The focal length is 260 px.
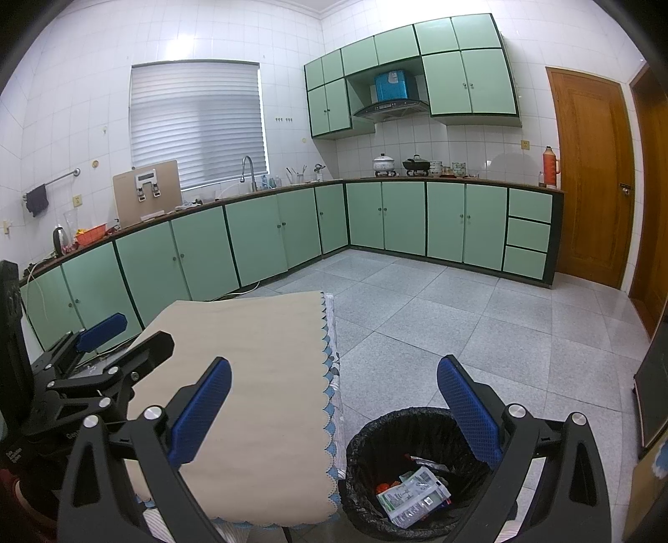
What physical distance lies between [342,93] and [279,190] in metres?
1.408

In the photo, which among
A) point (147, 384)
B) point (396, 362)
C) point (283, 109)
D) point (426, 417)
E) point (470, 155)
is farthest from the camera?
point (283, 109)

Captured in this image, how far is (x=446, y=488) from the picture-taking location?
439mm

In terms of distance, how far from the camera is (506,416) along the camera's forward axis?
6.7 centimetres

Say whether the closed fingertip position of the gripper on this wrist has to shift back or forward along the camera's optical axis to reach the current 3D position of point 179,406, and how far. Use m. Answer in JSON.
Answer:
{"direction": "back", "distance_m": 0.054}

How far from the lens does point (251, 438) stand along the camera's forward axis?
1.015ft

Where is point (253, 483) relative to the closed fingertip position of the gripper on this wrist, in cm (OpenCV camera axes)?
(-10.4, 21.6, 11.2)

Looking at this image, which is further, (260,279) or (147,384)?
(260,279)

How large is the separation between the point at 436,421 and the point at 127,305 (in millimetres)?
1857

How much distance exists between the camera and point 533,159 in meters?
1.610

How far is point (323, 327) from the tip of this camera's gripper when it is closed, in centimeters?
43.7

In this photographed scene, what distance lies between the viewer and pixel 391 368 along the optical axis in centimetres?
111.0

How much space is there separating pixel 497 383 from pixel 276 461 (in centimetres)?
102.4

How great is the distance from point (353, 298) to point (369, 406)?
92.9 cm

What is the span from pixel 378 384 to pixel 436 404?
26.9 centimetres

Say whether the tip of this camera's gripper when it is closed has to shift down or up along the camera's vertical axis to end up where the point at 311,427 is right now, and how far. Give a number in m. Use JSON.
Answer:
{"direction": "down", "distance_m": 0.168}

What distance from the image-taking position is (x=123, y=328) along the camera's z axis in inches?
7.14

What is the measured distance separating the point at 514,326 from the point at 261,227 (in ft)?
6.464

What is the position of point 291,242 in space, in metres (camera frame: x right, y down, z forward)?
(-0.389, -0.375, 2.273)

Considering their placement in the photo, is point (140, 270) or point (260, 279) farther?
point (260, 279)

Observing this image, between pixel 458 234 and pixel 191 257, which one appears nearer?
pixel 191 257

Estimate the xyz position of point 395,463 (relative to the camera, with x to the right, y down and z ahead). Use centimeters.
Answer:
(16.4, 48.0, 55.2)

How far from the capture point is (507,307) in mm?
1409

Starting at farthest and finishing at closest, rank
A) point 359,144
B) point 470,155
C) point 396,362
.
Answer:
point 359,144 > point 470,155 > point 396,362

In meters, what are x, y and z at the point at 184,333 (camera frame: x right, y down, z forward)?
(-0.398, 0.129, 0.588)

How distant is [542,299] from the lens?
141.5 centimetres

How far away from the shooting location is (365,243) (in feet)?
8.944
